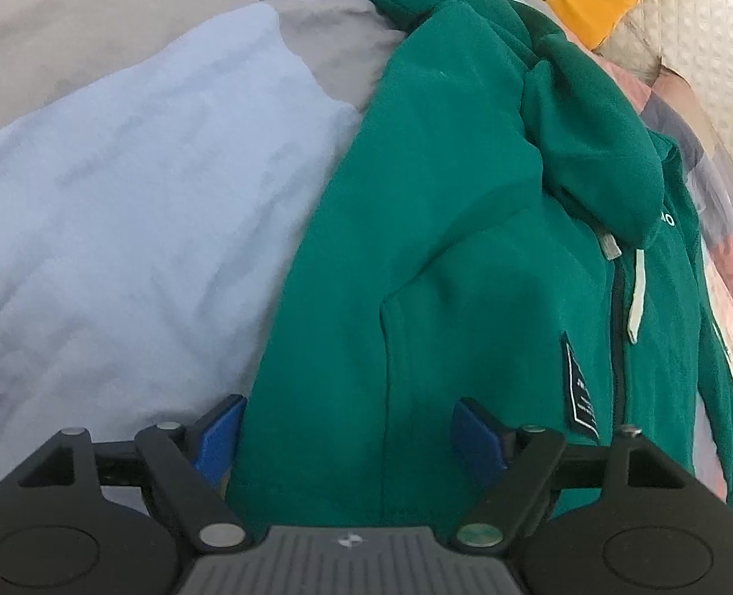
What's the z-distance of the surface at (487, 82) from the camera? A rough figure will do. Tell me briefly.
The surface at (487, 82) lies at roughly 33 centimetres from the camera.
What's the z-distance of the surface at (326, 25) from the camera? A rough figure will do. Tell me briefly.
The surface at (326, 25) lies at roughly 27 centimetres from the camera.
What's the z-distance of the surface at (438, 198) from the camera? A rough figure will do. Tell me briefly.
The surface at (438, 198) lies at roughly 23 centimetres from the camera.
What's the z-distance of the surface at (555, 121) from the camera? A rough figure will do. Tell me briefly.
The surface at (555, 121) lies at roughly 35 centimetres from the camera.
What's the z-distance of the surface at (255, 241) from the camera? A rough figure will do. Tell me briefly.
The surface at (255, 241) lies at roughly 18 centimetres from the camera.
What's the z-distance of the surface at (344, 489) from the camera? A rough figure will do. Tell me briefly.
The surface at (344, 489) lies at roughly 15 centimetres from the camera.
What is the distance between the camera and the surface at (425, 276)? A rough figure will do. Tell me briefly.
Along the camera's viewing axis, the surface at (425, 276) is 20 centimetres out.
